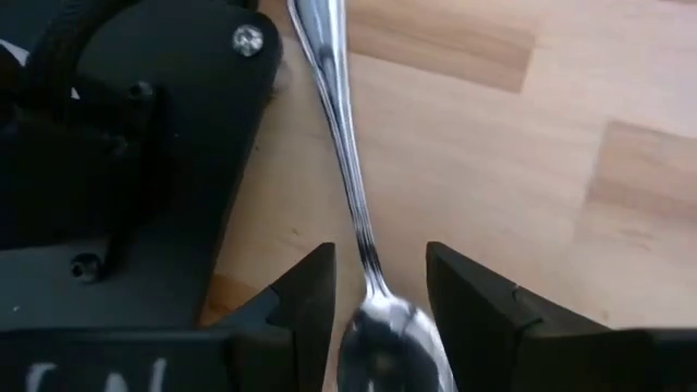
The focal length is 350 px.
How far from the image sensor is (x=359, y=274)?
126 millimetres

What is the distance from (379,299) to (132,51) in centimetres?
11.7

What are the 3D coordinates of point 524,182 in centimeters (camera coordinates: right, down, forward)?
(5.9, -0.6, 12.0)

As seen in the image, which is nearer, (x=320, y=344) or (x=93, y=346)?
(x=93, y=346)

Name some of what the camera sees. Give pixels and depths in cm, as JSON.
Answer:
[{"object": "metal spoon", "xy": [349, 185], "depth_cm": 12.5}, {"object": "screw", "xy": [142, 92], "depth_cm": 10.9}, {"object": "handle", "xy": [321, 65], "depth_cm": 12.7}]

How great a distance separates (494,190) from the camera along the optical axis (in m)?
0.121

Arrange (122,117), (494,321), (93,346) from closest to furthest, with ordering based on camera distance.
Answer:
(93,346), (494,321), (122,117)

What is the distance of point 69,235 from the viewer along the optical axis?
9.0 centimetres

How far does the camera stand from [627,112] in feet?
0.382

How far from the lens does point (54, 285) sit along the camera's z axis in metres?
0.105

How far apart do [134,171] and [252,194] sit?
39mm

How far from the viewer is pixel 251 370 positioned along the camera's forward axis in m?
0.041

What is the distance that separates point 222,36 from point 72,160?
0.188ft

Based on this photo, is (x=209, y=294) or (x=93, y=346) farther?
(x=209, y=294)

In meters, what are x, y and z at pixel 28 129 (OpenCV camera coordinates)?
(-0.072, -0.016, 0.078)

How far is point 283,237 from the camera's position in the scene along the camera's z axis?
13.0cm

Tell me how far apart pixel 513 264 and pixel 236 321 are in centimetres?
9.5

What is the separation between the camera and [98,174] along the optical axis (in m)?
0.093
